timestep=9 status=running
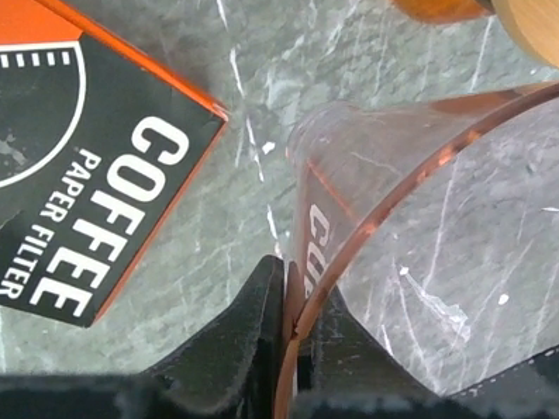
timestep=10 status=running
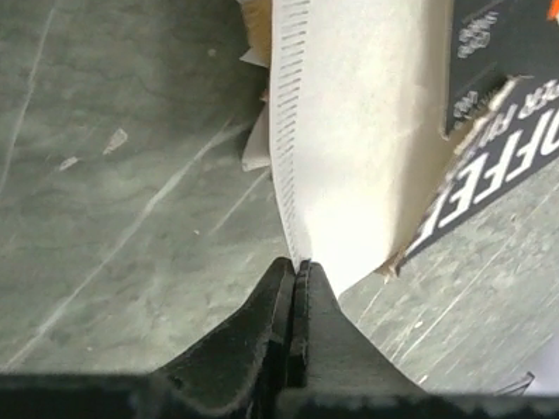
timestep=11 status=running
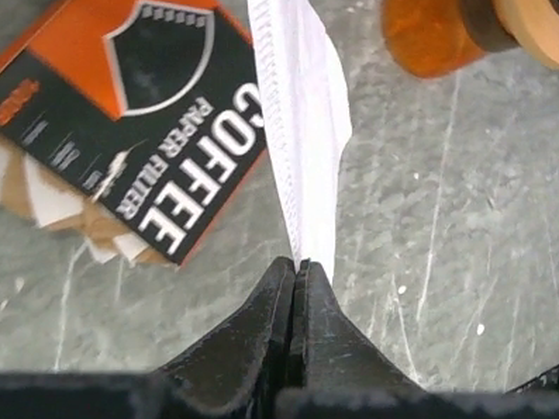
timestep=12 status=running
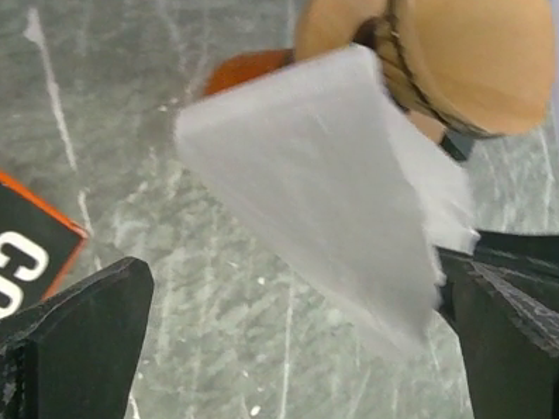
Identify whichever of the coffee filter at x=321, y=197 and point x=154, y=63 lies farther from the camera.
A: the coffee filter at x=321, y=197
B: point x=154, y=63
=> B: point x=154, y=63
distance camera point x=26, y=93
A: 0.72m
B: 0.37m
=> B: 0.37m
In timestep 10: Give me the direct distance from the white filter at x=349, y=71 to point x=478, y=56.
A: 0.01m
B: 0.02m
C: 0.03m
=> C: 0.03m
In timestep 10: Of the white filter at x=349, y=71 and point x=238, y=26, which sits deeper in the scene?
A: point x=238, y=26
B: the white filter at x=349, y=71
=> A: point x=238, y=26
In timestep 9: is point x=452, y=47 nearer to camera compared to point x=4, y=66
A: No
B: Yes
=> A: No
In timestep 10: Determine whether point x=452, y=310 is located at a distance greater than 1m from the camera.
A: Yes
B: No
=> B: No
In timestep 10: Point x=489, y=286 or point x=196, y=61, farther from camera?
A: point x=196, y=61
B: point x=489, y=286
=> B: point x=489, y=286
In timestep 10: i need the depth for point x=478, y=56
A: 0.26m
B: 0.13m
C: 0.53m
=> B: 0.13m
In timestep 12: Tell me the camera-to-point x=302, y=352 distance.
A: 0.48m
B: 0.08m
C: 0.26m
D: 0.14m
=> A: 0.48m
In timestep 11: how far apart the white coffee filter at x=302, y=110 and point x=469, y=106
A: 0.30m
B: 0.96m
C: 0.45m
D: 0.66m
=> C: 0.45m
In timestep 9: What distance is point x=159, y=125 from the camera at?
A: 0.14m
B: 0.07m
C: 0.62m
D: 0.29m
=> D: 0.29m
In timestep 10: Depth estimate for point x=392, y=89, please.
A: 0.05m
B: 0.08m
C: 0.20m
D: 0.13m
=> D: 0.13m
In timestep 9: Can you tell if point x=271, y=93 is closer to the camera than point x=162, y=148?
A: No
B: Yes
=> A: No
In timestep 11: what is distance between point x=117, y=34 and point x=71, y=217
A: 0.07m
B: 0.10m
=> B: 0.10m
